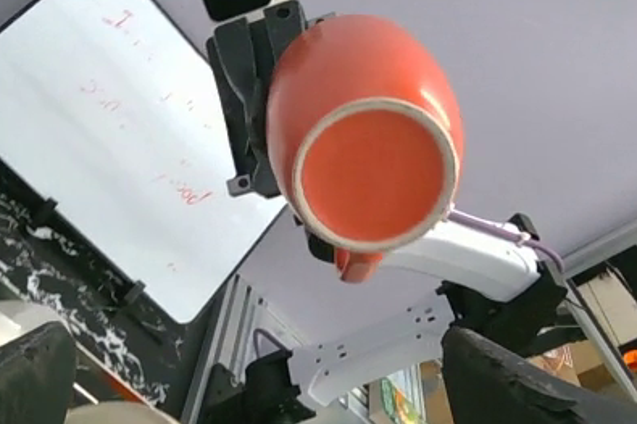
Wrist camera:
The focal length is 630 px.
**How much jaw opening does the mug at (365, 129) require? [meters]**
The estimated width of the mug at (365, 129) is 0.073m.

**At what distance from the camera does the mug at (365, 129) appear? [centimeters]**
Measured from the camera, the mug at (365, 129) is 21.2cm away.

